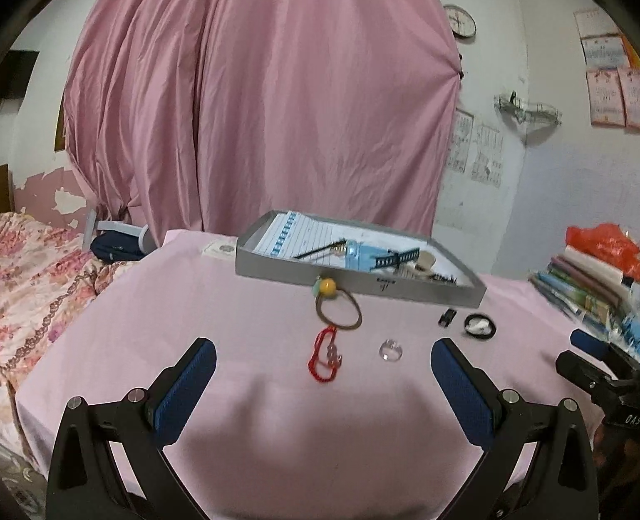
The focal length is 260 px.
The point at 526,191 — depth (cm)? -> 89.0 cm.
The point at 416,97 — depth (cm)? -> 74.0 cm.
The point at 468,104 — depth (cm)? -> 81.6 cm.
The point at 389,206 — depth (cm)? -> 90.6 cm.
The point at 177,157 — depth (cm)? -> 68.7 cm.
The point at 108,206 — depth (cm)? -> 78.0 cm.
